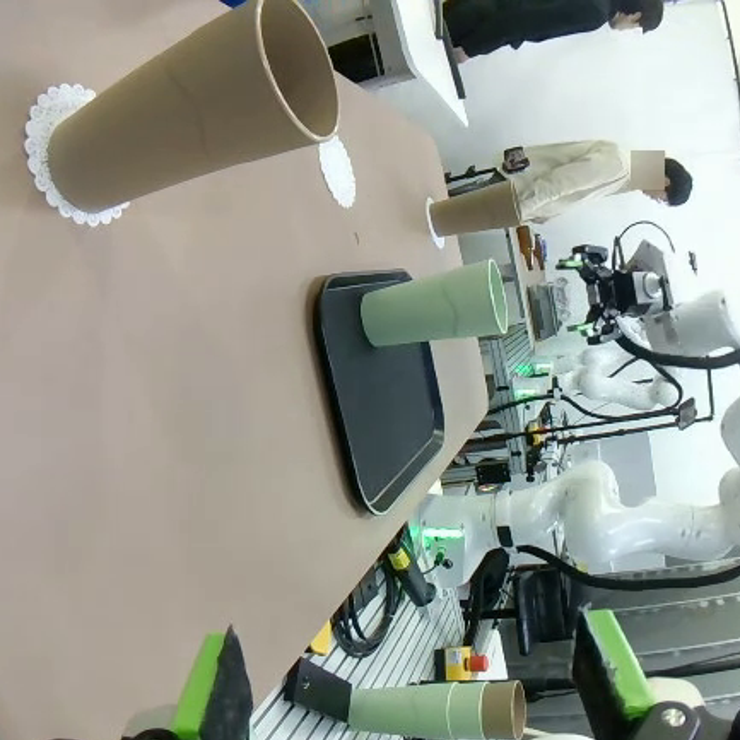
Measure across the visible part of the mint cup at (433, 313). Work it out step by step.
Actual size ≈ 6.8 cm
Edges: (429, 277), (437, 339)
Size in the image = √((437 - 429)² + (339 - 277)²) = 63 px
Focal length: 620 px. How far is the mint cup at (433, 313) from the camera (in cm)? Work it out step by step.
Depth = focal length × actual size / size in the image = 620 × 6.8 / 63 = 66.9 cm
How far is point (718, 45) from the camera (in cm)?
250.9
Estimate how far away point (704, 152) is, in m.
2.789
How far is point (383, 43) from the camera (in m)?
1.167
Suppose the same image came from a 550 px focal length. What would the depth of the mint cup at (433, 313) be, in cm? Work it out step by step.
Depth = focal length × actual size / size in the image = 550 × 6.8 / 63 = 59.4 cm
